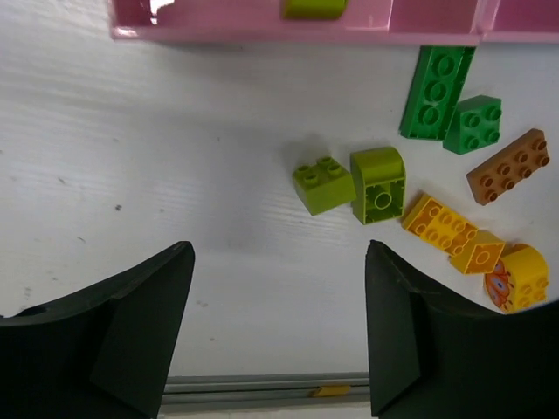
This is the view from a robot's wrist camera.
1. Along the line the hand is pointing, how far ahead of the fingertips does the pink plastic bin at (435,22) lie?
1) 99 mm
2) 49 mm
1) 99 mm
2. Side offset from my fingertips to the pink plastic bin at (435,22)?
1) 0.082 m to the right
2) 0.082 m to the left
1) 0.082 m to the right
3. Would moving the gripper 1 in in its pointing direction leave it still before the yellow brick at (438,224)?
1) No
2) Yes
2) Yes
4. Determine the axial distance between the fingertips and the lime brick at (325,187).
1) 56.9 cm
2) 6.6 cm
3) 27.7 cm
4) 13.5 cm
2) 6.6 cm
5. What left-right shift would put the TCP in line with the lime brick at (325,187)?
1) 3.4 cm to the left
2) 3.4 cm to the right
2) 3.4 cm to the right
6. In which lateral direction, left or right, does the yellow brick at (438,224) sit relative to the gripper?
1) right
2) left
1) right
